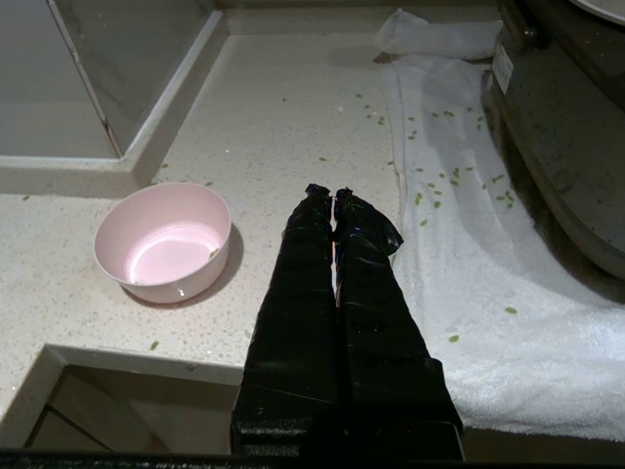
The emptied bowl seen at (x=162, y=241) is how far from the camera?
16.4in
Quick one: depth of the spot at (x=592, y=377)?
12.8in
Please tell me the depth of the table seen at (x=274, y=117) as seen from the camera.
22.0in
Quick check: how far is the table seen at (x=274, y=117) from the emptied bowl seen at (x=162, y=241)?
9.3in
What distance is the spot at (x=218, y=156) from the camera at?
19.9in
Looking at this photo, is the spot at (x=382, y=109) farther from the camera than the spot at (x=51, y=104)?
yes
